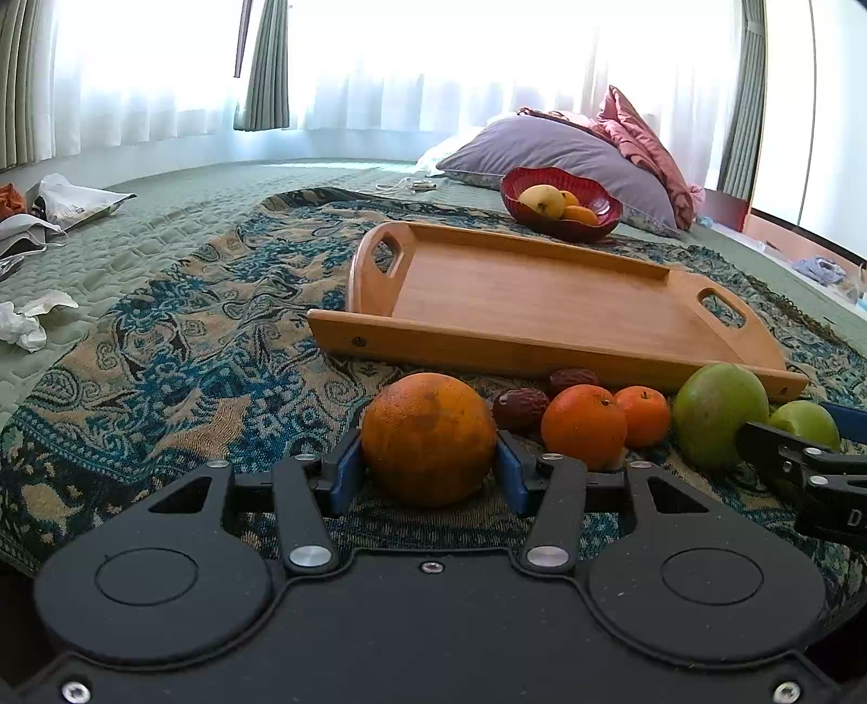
### If I'm looking through this camera, how far away is the orange?
Options: 5 inches | 16 inches | 9 inches | 3 inches
5 inches

### How much is the width of the orange?
Options: 2 inches | 1 inch | 6 inches | 3 inches
2 inches

### The blanket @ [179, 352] is how far from the camera?
Options: 8 inches | 4 inches
8 inches

